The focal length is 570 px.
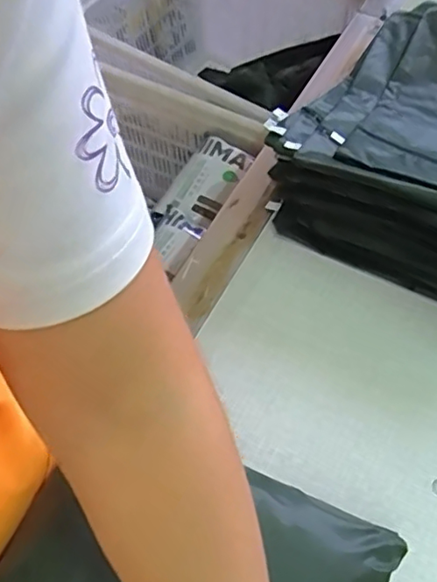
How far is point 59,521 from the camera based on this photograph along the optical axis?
343 millimetres

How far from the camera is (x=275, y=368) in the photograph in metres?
0.482

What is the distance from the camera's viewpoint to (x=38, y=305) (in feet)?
0.688

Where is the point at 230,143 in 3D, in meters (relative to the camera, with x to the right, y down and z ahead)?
(0.030, -0.303, 1.210)

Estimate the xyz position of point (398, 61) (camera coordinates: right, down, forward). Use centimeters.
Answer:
(20.7, -26.1, 65.2)

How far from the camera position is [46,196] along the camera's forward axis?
0.637 ft

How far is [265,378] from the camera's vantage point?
47.5cm

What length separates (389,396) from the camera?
46.2 centimetres

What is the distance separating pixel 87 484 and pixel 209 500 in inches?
2.30

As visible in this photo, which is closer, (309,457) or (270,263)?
(309,457)

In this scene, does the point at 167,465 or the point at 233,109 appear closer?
the point at 167,465

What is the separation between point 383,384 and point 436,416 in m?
0.051

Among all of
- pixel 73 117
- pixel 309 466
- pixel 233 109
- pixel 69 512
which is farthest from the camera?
pixel 233 109

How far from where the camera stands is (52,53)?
18.3cm

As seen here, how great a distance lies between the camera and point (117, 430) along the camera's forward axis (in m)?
0.242

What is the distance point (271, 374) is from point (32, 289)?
0.990ft

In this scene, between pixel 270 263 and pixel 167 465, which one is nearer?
pixel 167 465

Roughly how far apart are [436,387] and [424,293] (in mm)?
90

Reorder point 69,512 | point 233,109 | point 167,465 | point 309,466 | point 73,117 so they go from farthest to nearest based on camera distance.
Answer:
point 233,109 → point 309,466 → point 69,512 → point 167,465 → point 73,117

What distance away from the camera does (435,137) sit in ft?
1.916

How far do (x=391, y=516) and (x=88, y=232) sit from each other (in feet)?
1.083

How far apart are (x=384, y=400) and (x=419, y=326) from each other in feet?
0.266

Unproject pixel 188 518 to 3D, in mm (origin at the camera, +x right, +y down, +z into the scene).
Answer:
(-13, 101, 244)
